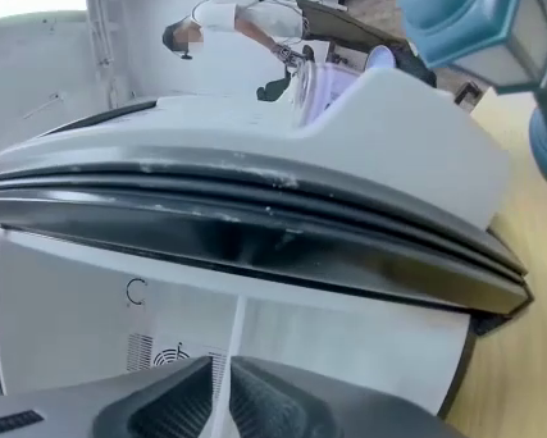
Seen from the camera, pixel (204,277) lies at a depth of 92 millimeters.
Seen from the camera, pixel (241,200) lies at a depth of 62 millimeters.
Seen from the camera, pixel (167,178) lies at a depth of 58 millimeters.
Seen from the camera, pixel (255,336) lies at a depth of 271 millimeters.
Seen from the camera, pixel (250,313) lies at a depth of 279 millimeters.
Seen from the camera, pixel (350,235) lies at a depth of 66 millimeters.
